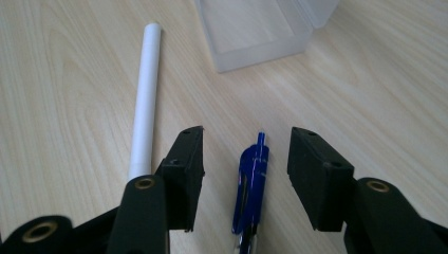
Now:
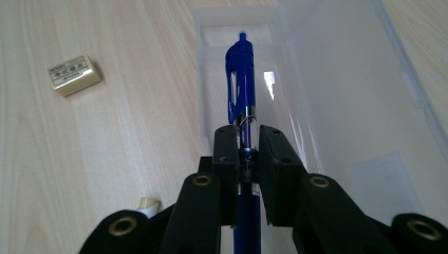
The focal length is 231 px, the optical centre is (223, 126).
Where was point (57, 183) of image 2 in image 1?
[79, 35]
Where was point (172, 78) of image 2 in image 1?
out of view
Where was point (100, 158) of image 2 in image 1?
[110, 15]
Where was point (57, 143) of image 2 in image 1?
[74, 13]
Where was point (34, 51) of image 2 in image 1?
out of view
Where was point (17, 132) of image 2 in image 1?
[40, 12]
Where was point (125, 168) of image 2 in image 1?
[131, 17]
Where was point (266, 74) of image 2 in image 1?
out of view
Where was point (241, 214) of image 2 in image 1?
on the gripper
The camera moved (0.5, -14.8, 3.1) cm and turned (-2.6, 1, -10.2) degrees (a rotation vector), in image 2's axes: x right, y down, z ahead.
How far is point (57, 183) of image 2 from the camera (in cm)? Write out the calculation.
Same point in image 1: (79, 35)
Lens distortion: small
Corrected for the turn = (79, 35) rotated by (2.6, -1, 10.2) degrees = (90, -4)
Disparity in y = -4 - 183 = -187 px
Pixels from centre = -4 - 126 = -130 px
Depth = (focal length * move down - pixels from centre * move ahead) / disparity = (231 * (-14.8) - (-130) * 3.1) / (-187) = (-3418.8 - (-403)) / (-187) = -3015.8 / (-187) = 16.1 cm
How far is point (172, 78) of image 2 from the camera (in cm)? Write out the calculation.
Same point in image 1: out of view, so can't triangulate
Estimated depth: about 19.2 cm
